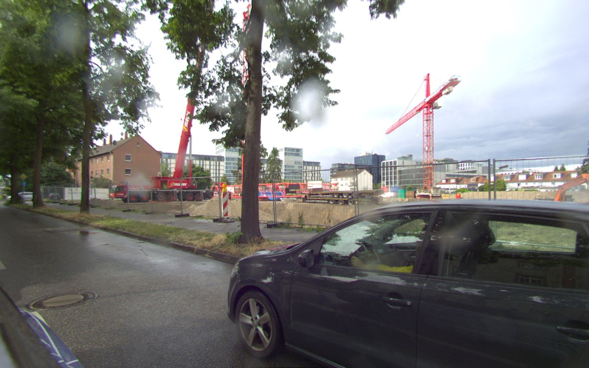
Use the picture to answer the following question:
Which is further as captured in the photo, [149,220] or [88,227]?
[149,220]

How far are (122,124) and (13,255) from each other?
13262 mm

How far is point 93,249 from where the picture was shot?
791cm

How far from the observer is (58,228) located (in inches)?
509

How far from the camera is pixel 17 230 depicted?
11763mm

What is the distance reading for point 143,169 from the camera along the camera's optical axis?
6383cm

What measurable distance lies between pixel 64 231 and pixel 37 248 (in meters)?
3.90

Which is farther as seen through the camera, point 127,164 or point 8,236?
point 127,164

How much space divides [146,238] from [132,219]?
645cm

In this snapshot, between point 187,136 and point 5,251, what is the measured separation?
46.4 m

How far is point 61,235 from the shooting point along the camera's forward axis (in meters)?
10.4

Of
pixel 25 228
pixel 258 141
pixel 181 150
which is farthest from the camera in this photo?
pixel 181 150

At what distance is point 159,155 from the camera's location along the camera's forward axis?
6653cm

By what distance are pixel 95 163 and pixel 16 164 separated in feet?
126

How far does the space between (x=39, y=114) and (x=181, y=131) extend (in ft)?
95.7

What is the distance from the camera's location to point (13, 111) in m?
20.3

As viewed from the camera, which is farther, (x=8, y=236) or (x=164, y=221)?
(x=164, y=221)

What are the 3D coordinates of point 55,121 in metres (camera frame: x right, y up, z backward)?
(-20.98, 5.35, -27.39)

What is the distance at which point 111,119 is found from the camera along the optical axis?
19.1 m

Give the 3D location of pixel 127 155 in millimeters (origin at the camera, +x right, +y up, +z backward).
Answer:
(-32714, 5282, -61508)

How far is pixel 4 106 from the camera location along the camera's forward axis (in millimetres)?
20472

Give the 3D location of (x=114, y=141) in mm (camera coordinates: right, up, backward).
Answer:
(-36261, 8256, -63318)

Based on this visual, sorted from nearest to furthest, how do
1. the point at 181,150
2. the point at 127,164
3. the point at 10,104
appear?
1. the point at 10,104
2. the point at 181,150
3. the point at 127,164
